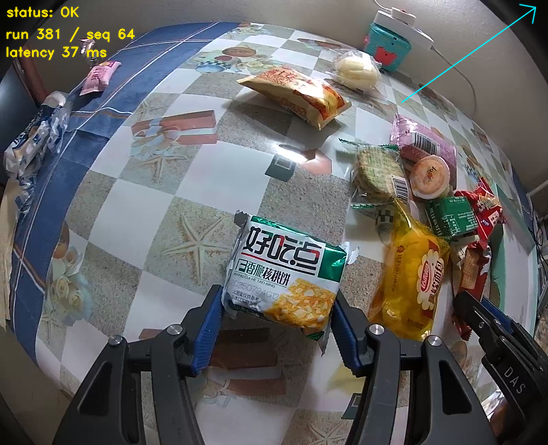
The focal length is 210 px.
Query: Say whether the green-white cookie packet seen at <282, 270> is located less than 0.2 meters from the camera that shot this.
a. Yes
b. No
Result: a. Yes
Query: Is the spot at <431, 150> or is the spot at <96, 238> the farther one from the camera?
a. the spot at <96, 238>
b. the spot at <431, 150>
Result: b. the spot at <431, 150>
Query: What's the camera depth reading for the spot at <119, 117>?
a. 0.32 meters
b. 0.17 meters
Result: b. 0.17 meters
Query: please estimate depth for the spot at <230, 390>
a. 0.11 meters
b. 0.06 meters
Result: a. 0.11 meters
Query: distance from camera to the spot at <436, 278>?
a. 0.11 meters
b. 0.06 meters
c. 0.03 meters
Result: a. 0.11 meters
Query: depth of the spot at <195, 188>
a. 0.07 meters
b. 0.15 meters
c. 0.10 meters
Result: b. 0.15 meters
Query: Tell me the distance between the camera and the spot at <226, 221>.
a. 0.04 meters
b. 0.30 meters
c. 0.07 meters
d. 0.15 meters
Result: d. 0.15 meters
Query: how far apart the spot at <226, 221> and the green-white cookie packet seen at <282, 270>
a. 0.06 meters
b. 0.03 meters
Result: a. 0.06 meters
